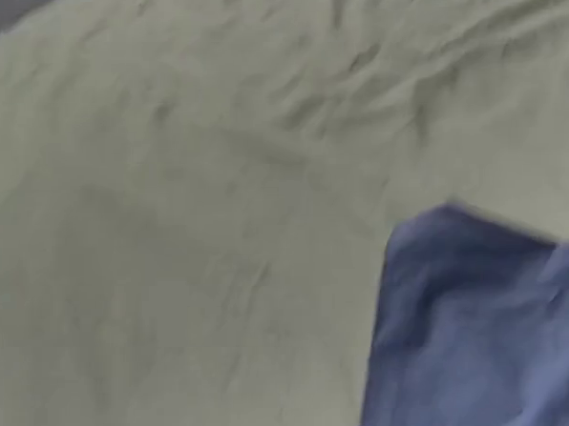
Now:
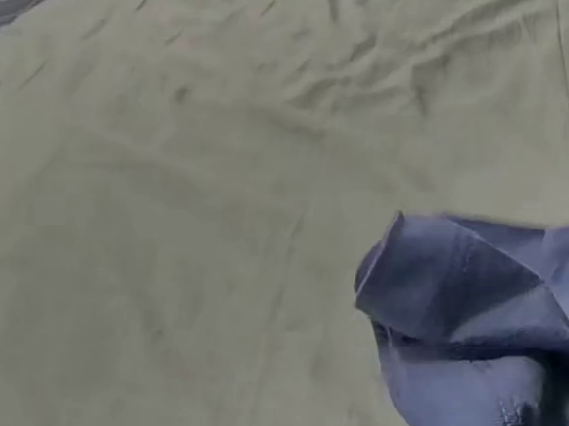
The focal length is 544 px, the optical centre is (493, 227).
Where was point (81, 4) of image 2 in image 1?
[83, 8]
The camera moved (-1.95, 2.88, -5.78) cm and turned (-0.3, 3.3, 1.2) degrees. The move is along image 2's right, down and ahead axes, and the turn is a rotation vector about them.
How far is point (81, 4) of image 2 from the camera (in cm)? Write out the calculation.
Same point in image 1: (83, 8)
Lens distortion: too large to triangulate
Depth by eye ~ 66.5 cm
